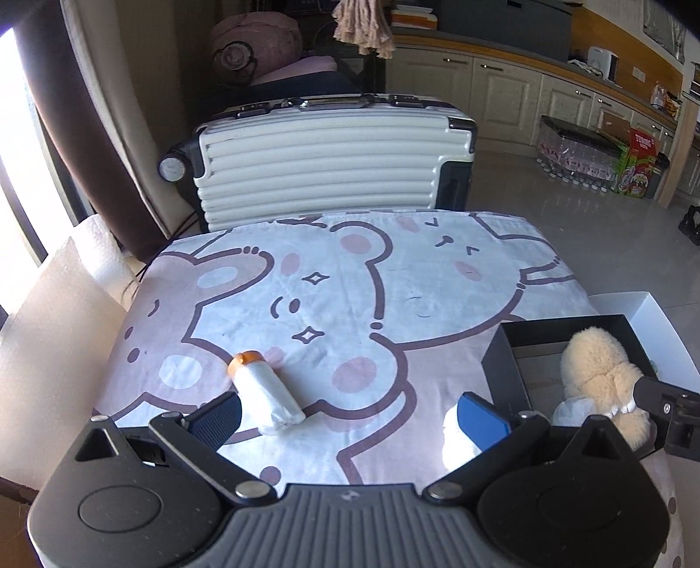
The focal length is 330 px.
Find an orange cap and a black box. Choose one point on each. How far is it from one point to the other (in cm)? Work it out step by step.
Orange cap: at (241, 359), depth ≈ 31.4 cm
Black box: at (511, 369), depth ≈ 27.8 cm
Difference in the image plane ≈ 25.9 cm
Depth difference = 31.4 - 27.8 = 3.6 cm
Straight-line distance = √(difference in the image plane² + depth difference²) = √(25.9² + 3.6²) = 26.1 cm
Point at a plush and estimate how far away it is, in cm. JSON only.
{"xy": [599, 371], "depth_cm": 26.3}
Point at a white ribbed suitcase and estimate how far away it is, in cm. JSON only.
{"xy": [314, 154], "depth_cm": 46.7}
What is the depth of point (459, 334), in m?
0.379
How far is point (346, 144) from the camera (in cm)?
46.0
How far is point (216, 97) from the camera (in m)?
0.578
